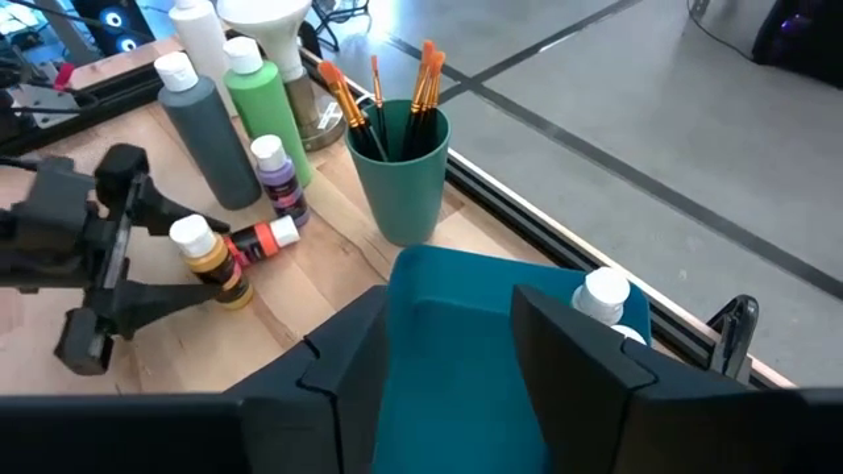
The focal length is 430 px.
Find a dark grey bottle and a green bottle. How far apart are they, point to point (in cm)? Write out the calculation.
Dark grey bottle: pixel (204, 132), depth ≈ 39.6 cm
Green bottle: pixel (270, 112), depth ≈ 40.2 cm
Difference in the image plane ≈ 6.3 cm
Depth difference = 40.2 − 39.6 = 0.6 cm
Distance = √(difference in the image plane² + depth difference²) = √(6.3² + 0.6²) = 6.3 cm
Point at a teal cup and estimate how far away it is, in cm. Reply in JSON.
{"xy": [399, 171], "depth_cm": 32.7}
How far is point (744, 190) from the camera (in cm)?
155.8
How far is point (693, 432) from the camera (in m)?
0.048
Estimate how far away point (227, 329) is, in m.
0.377
